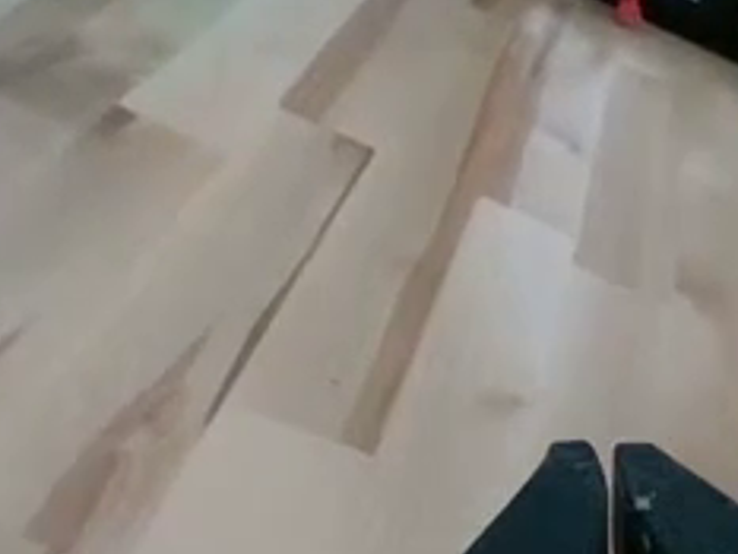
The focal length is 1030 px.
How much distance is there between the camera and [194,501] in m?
0.259

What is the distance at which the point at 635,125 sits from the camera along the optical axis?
504 mm

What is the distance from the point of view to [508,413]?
1.033 ft

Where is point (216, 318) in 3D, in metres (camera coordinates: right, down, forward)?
(-0.043, 0.012, 0.312)

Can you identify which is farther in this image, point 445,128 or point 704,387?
point 445,128

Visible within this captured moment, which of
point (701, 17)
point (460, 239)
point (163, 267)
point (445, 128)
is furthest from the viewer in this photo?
point (701, 17)

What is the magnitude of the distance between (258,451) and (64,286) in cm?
7.6

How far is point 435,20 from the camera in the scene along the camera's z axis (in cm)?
52.3

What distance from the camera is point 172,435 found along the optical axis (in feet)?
0.895

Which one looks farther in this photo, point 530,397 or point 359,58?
point 359,58

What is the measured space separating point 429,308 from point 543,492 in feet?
0.834

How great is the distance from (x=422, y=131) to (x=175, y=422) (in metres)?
0.199

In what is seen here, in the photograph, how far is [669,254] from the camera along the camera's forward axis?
0.418 meters

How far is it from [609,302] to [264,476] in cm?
16.4

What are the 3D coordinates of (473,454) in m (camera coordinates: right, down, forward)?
(0.031, 0.052, 0.297)

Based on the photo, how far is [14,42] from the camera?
0.394m

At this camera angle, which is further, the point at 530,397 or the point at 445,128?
the point at 445,128

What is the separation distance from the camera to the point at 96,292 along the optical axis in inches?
11.99

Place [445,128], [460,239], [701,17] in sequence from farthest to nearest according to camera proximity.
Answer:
[701,17] > [445,128] > [460,239]

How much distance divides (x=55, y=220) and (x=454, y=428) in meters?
0.135

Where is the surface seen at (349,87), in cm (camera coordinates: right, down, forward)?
(-0.6, -8.0, 44.4)

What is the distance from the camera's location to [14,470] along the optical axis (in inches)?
9.92

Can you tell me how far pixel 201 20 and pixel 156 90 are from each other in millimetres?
65
